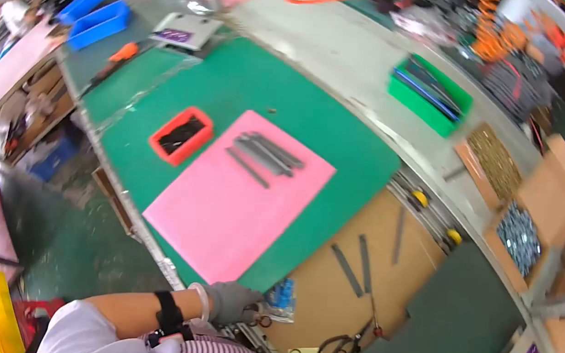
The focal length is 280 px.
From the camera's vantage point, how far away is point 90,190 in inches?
58.58

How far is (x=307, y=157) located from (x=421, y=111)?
1.225 ft

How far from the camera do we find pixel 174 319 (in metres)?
0.35

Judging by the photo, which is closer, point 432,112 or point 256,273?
point 256,273

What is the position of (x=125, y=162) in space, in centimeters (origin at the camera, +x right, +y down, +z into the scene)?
(-45.6, -4.8, 73.4)

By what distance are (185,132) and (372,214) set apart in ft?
1.74

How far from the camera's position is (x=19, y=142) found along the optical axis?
1186mm

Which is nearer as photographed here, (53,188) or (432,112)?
(432,112)

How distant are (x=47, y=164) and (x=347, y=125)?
6.461 ft

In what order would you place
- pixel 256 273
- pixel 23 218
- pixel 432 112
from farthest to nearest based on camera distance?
pixel 23 218 → pixel 432 112 → pixel 256 273

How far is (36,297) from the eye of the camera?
1.15 metres

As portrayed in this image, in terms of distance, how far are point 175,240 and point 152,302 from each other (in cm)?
27.4

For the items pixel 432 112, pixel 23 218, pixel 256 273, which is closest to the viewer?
pixel 256 273

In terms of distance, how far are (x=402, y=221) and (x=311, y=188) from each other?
265 mm

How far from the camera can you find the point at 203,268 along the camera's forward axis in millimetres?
559

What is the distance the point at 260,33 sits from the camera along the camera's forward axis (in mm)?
897

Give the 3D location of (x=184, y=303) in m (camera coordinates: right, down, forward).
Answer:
(-0.132, 0.177, 0.347)

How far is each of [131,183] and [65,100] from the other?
124.9 centimetres

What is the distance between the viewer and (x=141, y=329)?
0.970ft

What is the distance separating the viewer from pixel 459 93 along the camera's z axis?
71.4 cm

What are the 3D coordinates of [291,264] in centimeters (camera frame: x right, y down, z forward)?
(2.3, 19.2, 60.0)

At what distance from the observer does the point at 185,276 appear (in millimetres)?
561

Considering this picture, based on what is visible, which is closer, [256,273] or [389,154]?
[256,273]
